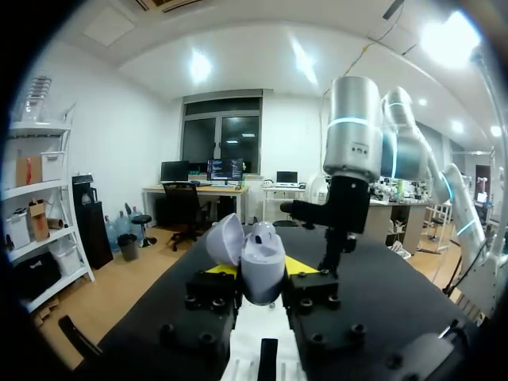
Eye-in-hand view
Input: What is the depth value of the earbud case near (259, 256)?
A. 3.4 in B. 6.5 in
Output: A.
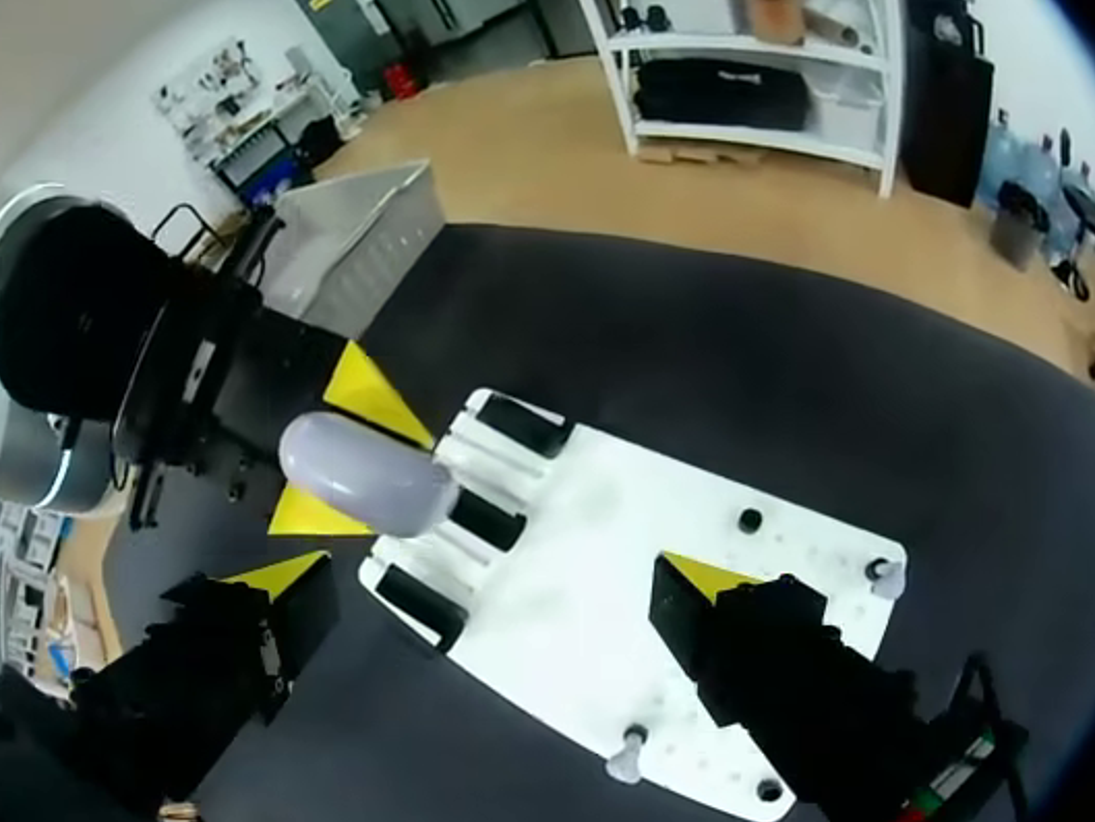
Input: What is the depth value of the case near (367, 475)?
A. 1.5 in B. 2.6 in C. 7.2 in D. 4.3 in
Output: D.
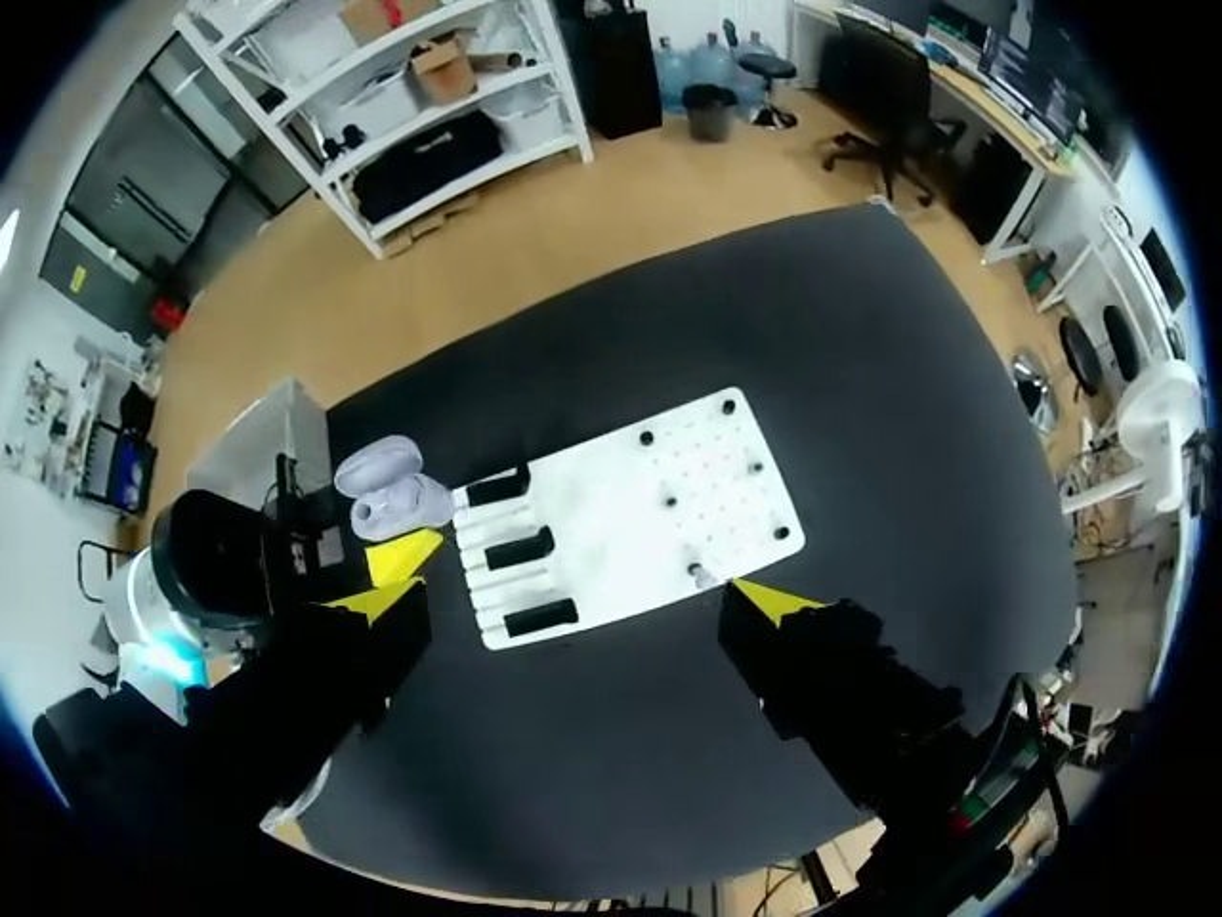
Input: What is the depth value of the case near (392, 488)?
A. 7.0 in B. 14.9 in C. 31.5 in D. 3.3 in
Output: A.
